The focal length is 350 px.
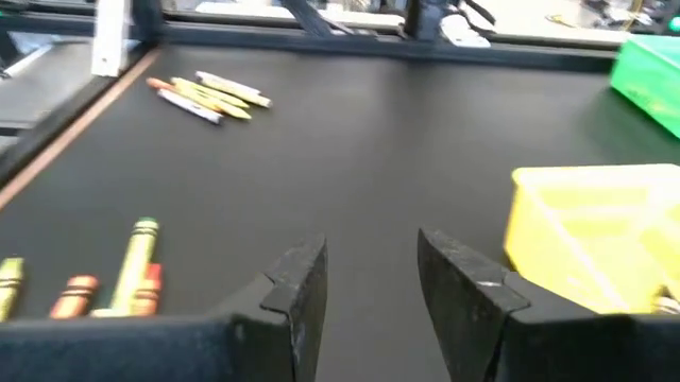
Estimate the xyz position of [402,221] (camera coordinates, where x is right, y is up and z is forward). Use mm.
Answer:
(44, -22, 241)

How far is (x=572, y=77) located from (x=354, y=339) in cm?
45.9

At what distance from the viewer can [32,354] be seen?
33 mm

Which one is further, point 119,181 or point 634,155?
point 634,155

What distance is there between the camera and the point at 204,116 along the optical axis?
31.8 cm

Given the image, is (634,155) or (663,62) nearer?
(634,155)

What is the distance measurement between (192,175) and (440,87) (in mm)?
290

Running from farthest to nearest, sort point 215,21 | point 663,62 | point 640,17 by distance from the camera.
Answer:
point 640,17 > point 215,21 > point 663,62

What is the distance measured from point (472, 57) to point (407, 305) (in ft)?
1.26

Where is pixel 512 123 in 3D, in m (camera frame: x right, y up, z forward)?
(0.177, 0.067, 0.353)

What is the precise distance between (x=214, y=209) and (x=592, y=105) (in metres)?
0.42

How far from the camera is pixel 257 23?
47.5 cm

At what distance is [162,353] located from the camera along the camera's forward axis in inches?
1.34

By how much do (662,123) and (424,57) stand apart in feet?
0.88

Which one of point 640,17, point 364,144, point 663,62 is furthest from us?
point 640,17

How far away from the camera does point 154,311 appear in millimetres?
181

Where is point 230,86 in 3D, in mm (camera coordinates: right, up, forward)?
(-112, 105, 354)

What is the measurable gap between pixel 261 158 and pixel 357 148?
0.08 meters

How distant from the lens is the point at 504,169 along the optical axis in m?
0.29

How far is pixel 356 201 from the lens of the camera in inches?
9.99

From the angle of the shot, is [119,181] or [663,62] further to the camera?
[663,62]

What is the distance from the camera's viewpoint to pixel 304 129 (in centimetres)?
31.9

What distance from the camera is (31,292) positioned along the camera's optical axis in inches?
7.27
